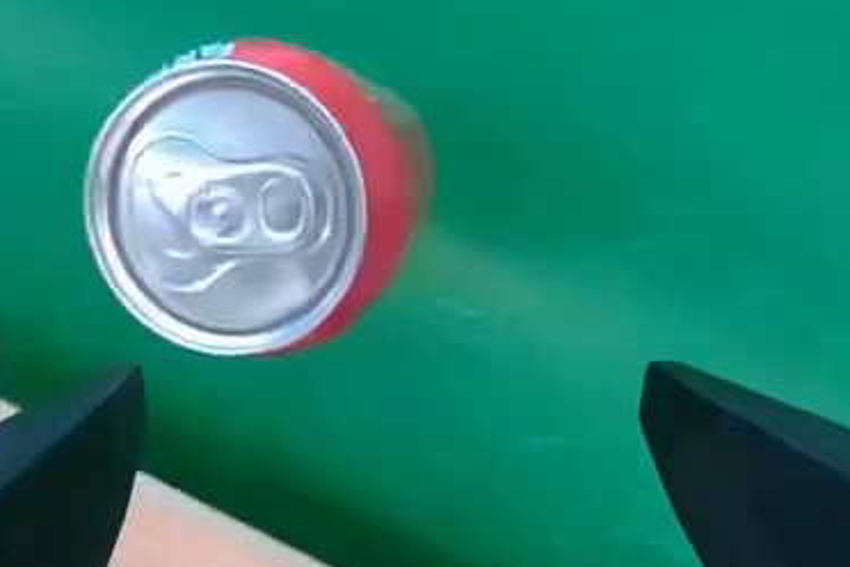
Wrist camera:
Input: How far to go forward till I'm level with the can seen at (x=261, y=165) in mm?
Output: Counting only the direction the gripper points, the can seen at (x=261, y=165) is ahead of the jaw tips by 49 millimeters.
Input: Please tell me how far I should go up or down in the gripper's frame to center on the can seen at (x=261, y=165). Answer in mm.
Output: The gripper-frame vertical offset from the gripper line to the can seen at (x=261, y=165) comes out to 25 millimeters up.
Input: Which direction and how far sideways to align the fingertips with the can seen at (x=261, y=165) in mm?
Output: The lateral offset of the can seen at (x=261, y=165) from the gripper fingertips is 27 millimeters to the left.
